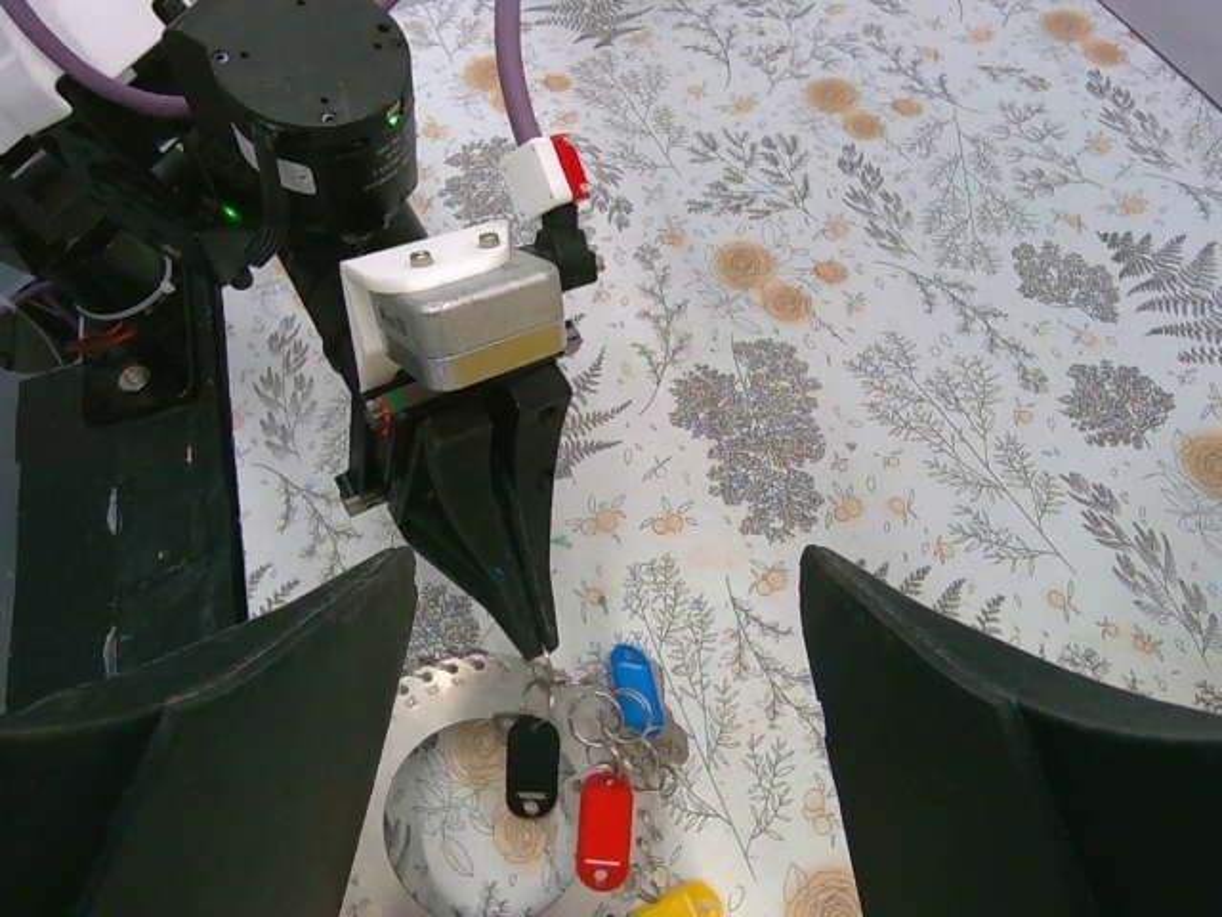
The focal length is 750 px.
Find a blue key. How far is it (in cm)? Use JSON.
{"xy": [634, 679], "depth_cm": 34.5}
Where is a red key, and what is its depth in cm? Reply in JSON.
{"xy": [604, 822], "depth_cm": 30.3}
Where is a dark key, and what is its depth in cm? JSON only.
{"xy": [531, 746], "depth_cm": 31.0}
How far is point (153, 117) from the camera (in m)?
0.26
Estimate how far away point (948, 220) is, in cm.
49.4
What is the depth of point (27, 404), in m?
0.47
